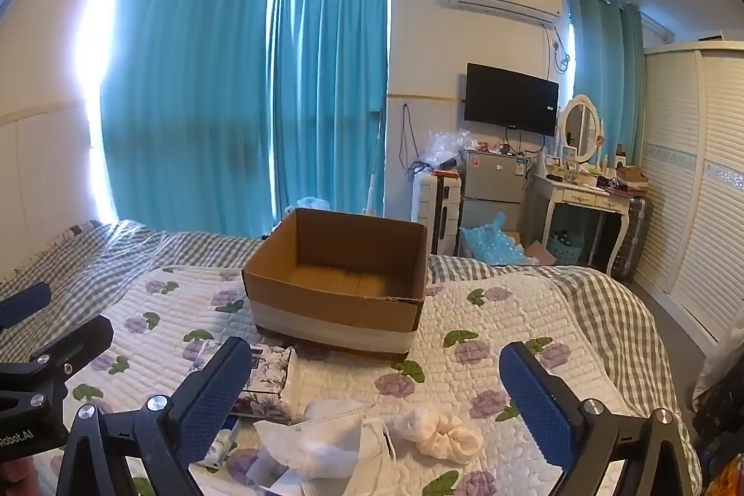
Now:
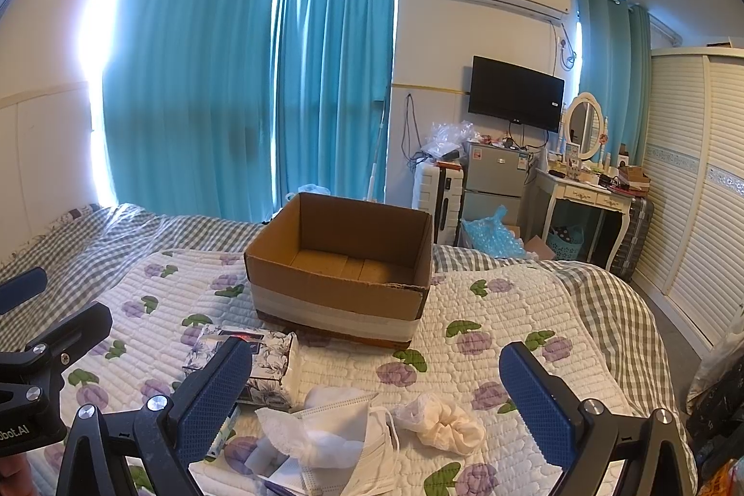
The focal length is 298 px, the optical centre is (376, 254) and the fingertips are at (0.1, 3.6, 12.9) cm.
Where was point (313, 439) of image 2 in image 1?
[311, 450]
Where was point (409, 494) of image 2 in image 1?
out of view
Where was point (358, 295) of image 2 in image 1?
[354, 309]
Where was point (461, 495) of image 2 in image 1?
out of view
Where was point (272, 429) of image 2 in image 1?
[271, 441]
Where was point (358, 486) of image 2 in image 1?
[355, 495]
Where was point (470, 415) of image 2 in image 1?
[468, 424]
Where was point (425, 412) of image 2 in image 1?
[421, 422]
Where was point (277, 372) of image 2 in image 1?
[276, 385]
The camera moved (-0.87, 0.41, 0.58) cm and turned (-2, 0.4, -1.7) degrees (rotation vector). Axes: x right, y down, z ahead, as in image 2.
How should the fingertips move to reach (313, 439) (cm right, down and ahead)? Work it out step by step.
Same point in image 1: (311, 450)
Lens distortion: too large to triangulate
Depth by eye ≈ 19.6 cm
Right of the camera ≈ -5.0 cm
Down from the camera ≈ 14.4 cm
Offset = (right, down, depth) − fingertips = (-5.0, 14.4, 19.6) − (0.1, 3.6, 12.9) = (-5.1, 10.8, 6.7) cm
Between the fingers? no
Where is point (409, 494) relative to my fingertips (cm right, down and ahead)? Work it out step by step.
Same point in image 1: out of view, so can't triangulate
Depth by eye ≈ 20.3 cm
Right of the camera ≈ 3.0 cm
Down from the camera ≈ 21.7 cm
Offset = (right, down, depth) − fingertips = (3.0, 21.7, 20.3) − (0.1, 3.6, 12.9) = (2.9, 18.1, 7.4) cm
Between the fingers? no
